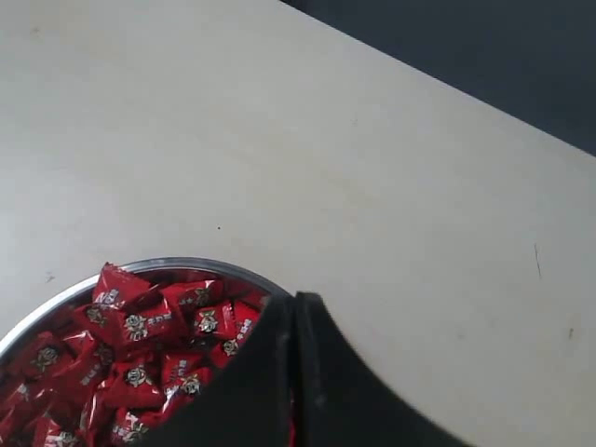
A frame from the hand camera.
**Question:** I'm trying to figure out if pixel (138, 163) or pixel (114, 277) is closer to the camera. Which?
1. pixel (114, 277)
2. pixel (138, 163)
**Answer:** 1. pixel (114, 277)

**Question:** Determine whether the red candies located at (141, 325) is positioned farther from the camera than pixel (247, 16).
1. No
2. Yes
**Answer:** 1. No

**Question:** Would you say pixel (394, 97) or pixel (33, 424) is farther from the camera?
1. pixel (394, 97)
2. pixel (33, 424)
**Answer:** 1. pixel (394, 97)

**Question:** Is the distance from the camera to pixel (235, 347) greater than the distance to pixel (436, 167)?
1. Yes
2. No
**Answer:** 2. No

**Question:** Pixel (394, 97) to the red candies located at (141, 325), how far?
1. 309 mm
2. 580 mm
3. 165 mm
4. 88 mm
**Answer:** 1. 309 mm

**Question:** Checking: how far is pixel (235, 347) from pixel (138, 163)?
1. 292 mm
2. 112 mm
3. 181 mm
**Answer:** 3. 181 mm

